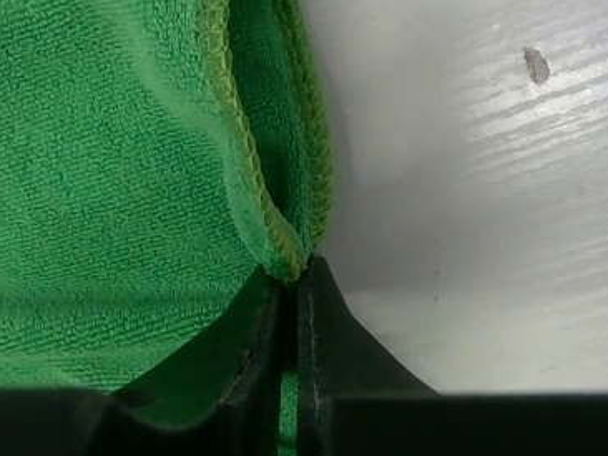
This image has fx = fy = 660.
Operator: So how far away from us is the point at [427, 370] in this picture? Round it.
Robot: 16 cm.
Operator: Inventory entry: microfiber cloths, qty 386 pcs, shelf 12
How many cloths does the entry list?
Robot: The entry lists 386 pcs.
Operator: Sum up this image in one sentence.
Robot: A dark gripper is at the stitched edge of a green towel lying on a pale, shiny surface.
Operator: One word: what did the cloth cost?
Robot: Unknown
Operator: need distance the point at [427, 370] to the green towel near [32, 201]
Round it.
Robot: 10 cm.
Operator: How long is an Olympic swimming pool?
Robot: An Olympic swimming pool is 50 meters long.
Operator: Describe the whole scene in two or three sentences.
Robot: A green terry-like cloth with yellowish-green edge stitching fills the left side of the view. Dark gripper fingers come up from the bottom and meet at the cloth's edge. The right side is a pale, glossy surface with streaky reflections and a small dark mark near the top.
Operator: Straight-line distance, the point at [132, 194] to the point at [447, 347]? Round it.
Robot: 8 cm.
